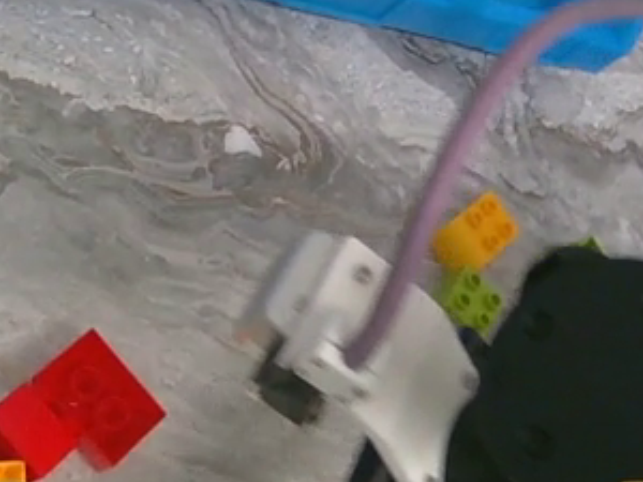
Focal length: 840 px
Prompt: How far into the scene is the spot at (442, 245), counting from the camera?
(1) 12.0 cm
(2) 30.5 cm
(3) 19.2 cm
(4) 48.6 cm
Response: (4) 48.6 cm

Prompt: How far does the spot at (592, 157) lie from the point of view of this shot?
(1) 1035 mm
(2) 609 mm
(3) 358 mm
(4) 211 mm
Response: (2) 609 mm

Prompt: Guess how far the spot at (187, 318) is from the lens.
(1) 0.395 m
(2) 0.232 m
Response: (1) 0.395 m

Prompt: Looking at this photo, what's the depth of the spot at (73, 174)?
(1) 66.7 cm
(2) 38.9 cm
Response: (2) 38.9 cm

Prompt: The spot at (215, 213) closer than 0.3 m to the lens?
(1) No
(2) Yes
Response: (1) No

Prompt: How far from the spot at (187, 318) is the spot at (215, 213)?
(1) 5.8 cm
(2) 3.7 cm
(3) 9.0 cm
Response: (1) 5.8 cm

